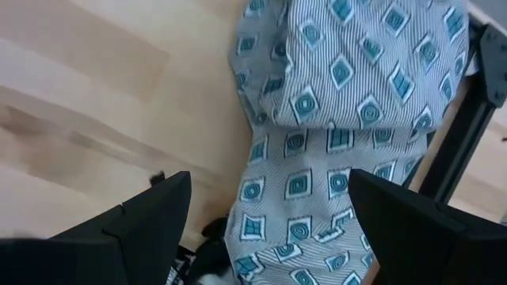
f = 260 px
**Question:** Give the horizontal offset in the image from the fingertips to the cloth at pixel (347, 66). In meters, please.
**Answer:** From here, 0.050 m right.

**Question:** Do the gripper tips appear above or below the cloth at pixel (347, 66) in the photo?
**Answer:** The gripper tips appear below the cloth at pixel (347, 66) in the photo.

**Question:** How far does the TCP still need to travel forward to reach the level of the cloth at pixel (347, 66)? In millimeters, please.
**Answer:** Estimated 73 mm.

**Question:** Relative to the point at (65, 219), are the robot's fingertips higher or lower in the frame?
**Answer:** The robot's fingertips are higher in the frame.

